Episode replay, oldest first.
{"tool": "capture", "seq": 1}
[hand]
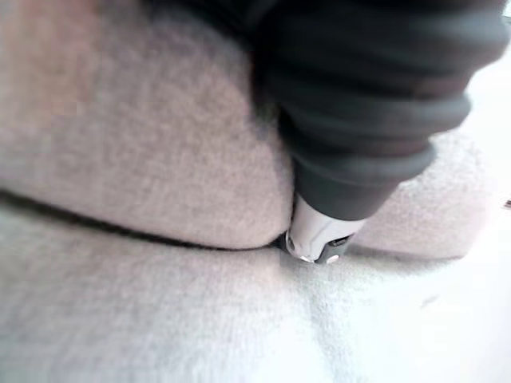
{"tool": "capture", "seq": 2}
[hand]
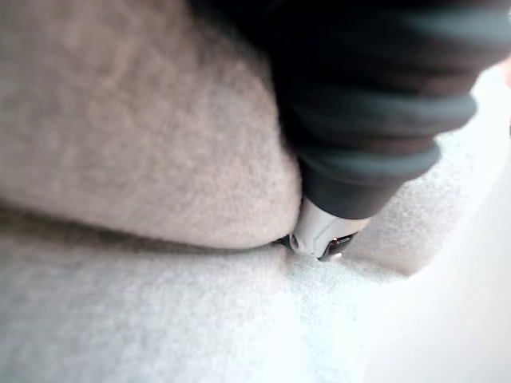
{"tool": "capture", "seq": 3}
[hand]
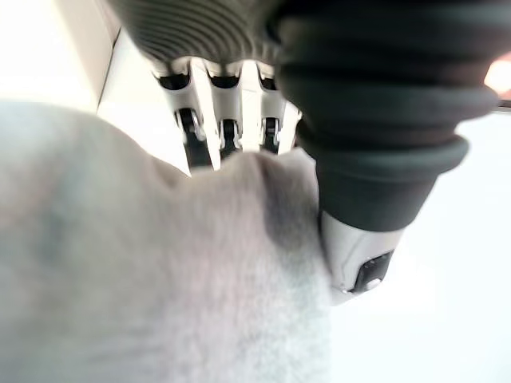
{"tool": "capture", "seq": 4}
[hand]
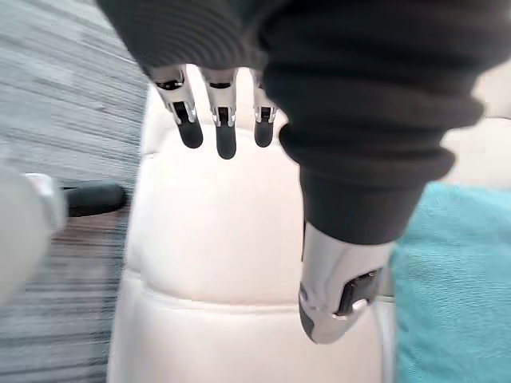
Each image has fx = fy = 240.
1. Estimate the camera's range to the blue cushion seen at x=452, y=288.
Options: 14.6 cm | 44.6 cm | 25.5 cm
25.5 cm
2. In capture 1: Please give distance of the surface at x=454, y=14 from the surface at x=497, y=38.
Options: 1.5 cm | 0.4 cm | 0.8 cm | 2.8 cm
2.8 cm
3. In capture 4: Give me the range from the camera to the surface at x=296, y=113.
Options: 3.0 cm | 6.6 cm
6.6 cm
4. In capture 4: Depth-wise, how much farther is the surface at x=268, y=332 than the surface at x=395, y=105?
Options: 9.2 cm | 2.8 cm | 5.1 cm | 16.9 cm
16.9 cm
